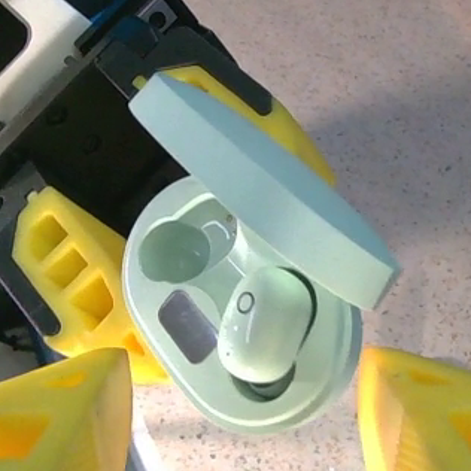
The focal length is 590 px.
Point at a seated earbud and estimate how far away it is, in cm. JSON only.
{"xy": [261, 328], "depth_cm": 10.5}
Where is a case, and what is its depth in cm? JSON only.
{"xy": [188, 328], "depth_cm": 11.9}
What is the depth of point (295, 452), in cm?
37.5
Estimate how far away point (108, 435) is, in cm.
7.9
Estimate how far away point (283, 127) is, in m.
0.139
